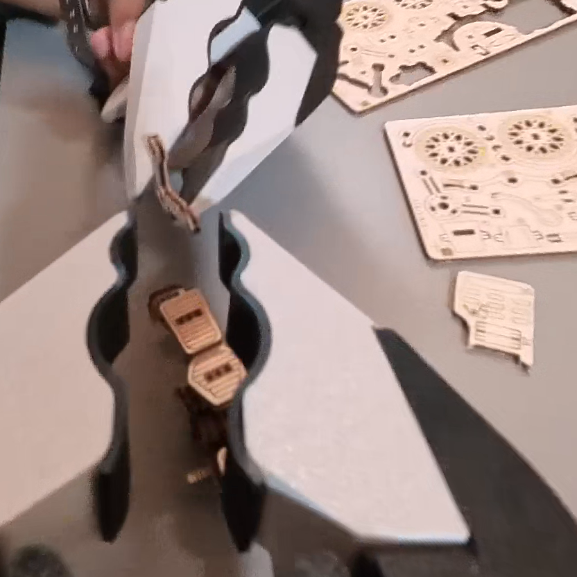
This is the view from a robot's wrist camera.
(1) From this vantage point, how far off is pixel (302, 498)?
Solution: 2.7 inches
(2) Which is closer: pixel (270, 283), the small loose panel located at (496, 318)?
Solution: pixel (270, 283)
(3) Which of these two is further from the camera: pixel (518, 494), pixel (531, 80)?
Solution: pixel (531, 80)
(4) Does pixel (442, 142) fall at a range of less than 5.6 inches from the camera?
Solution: no
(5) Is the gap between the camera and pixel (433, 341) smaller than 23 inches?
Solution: yes
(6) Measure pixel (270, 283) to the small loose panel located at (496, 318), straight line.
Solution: 6.2 inches
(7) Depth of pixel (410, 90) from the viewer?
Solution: 12.6 inches
